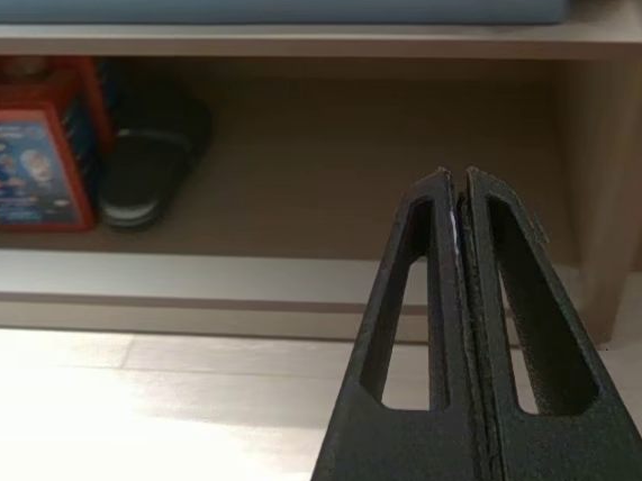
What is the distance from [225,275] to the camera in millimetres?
943

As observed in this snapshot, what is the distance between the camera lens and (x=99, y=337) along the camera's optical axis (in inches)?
38.97

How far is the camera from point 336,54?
0.650 meters

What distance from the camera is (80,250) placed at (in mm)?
999

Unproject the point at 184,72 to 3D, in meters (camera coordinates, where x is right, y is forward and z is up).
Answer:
(-0.218, 1.225, 0.276)

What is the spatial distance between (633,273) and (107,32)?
0.721 m

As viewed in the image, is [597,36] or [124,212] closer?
[597,36]

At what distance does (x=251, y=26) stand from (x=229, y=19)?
2.0cm

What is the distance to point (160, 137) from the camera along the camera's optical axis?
1050mm

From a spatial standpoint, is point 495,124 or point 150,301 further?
point 495,124

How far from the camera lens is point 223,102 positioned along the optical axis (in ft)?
3.961

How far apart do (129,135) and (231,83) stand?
0.253 m

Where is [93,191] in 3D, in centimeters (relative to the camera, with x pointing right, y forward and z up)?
(-29.6, 100.4, 6.6)

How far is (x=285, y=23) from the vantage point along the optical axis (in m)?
0.659

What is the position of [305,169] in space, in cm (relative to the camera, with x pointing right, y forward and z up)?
(-1.9, 107.9, 10.5)

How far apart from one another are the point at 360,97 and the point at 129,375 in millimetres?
559

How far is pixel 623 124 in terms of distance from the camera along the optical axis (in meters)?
0.681

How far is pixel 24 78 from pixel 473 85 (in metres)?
0.665

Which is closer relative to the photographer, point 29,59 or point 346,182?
point 29,59

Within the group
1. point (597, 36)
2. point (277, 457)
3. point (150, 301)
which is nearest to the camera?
point (597, 36)

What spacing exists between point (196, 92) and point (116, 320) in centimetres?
43.0

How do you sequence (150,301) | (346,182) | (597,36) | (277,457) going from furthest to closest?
1. (346,182)
2. (150,301)
3. (277,457)
4. (597,36)

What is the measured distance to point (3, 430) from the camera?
2.987 feet
